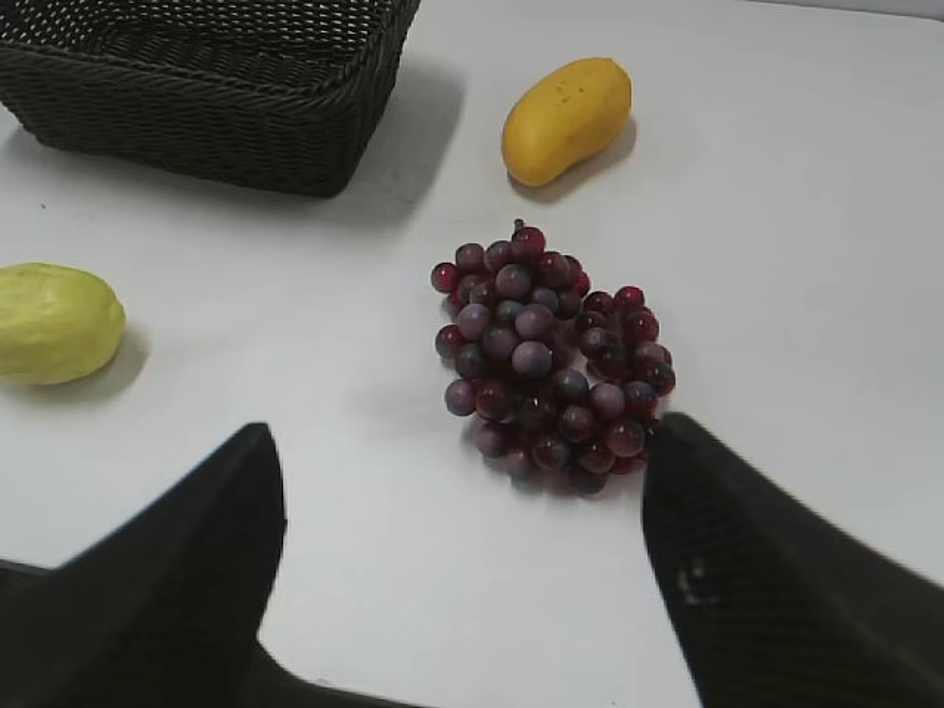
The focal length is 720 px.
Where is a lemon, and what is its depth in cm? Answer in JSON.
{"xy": [56, 323], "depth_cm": 38.7}
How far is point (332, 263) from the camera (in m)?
0.466
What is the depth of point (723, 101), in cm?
53.5
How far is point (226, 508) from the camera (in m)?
0.095
